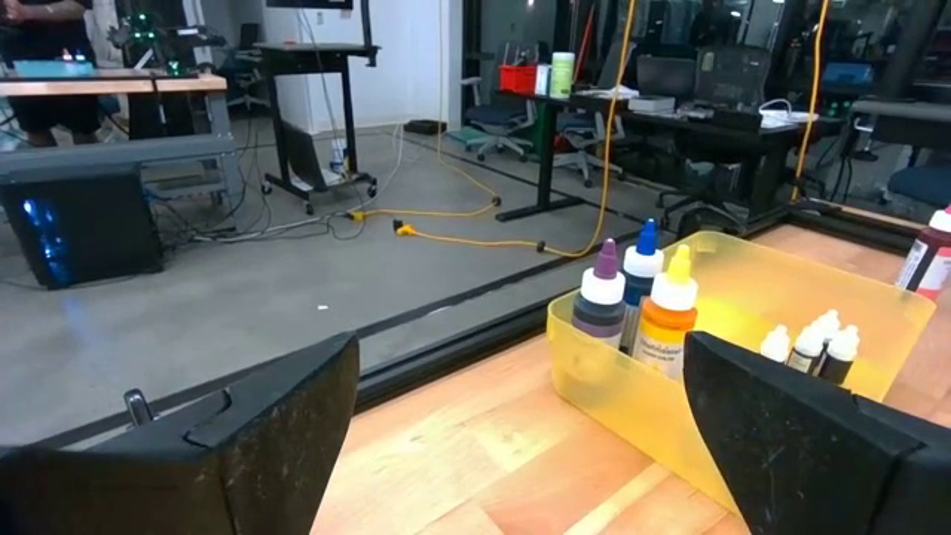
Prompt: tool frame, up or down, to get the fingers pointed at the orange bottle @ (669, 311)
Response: Shift down.

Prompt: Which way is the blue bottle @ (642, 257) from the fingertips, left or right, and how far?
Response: Should be 10.6 cm right.

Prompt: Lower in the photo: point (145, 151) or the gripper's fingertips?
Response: The gripper's fingertips are lower in the photo.

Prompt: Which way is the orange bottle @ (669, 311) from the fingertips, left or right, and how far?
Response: Should be 10.9 cm right.

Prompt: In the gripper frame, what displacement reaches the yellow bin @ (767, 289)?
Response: It's 26.1 cm right, 11.3 cm down and 32.5 cm forward.

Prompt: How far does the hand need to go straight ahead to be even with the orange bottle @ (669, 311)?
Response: The orange bottle @ (669, 311) is 18.0 cm ahead.

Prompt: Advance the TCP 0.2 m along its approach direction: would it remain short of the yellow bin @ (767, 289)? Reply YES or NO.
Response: YES

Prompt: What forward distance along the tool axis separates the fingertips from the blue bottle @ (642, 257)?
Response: 23.1 cm along the approach axis.

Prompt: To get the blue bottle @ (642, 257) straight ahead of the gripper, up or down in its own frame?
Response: It's down.

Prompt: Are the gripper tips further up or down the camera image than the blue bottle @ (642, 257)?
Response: The gripper tips are further down in the camera image.

